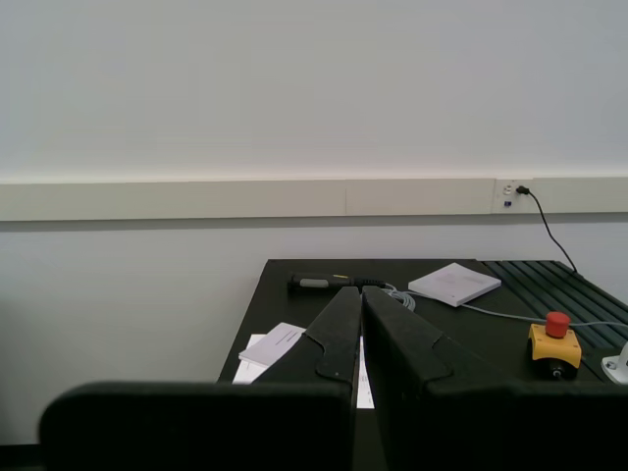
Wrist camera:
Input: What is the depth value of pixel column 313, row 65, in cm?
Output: 106.8 centimetres or so.
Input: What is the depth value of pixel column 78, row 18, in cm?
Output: 101.0 centimetres or so.
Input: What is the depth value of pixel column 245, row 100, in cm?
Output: 109.2 centimetres or so.
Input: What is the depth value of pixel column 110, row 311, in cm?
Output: 127.2 centimetres or so.
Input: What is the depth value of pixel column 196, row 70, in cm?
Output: 106.3 centimetres or so.
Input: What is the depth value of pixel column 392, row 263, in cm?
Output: 119.6 centimetres or so.
